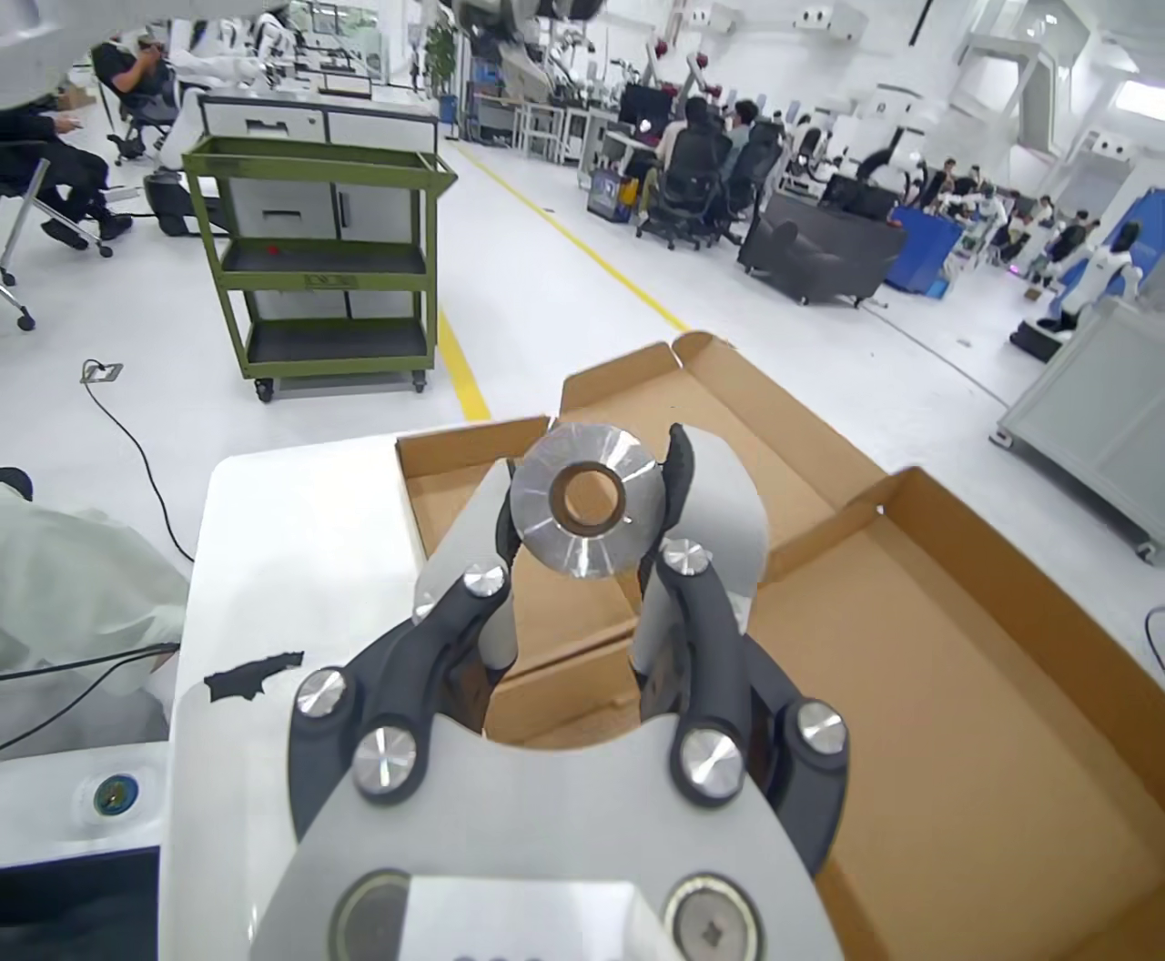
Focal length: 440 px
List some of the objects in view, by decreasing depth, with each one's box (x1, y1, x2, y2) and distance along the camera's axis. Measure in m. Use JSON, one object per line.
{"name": "green potted plant", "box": [425, 18, 457, 124], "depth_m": 4.302}
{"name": "black office chair", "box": [707, 122, 783, 246], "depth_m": 3.570}
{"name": "computer monitor", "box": [618, 85, 674, 138], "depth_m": 3.517}
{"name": "black office chair", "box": [636, 127, 732, 250], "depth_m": 3.500}
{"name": "grey metal cabinet", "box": [336, 184, 415, 243], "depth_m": 1.494}
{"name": "green utility cart", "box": [185, 136, 456, 402], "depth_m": 1.406}
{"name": "black tape piece", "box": [204, 652, 304, 703], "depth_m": 0.302}

